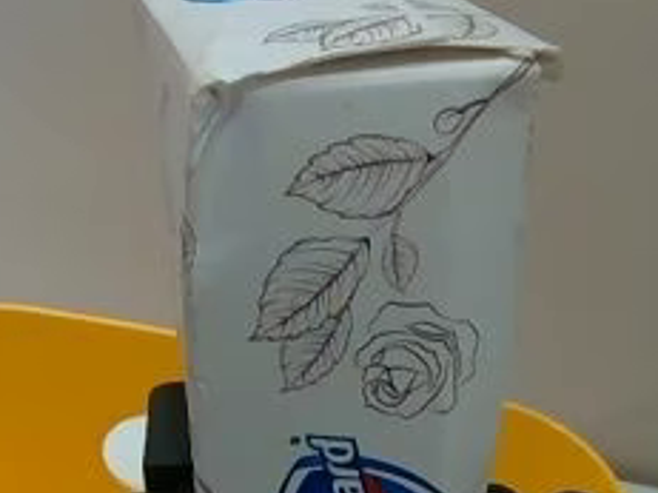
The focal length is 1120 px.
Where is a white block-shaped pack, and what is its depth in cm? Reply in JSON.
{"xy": [346, 109], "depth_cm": 10.0}
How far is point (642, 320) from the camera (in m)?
0.43
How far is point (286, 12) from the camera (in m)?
0.12
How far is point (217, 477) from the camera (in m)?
0.12
